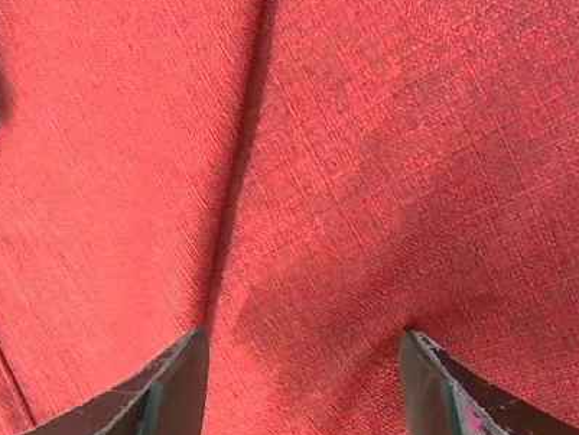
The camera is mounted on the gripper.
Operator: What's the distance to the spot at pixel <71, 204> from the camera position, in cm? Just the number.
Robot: 17.9
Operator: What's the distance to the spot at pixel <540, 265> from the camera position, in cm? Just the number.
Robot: 13.5
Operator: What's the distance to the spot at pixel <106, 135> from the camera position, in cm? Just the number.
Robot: 17.2
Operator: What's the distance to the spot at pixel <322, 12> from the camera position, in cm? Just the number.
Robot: 14.5
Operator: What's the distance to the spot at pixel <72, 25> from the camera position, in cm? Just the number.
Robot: 17.0
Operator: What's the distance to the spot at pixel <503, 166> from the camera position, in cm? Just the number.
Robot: 13.6
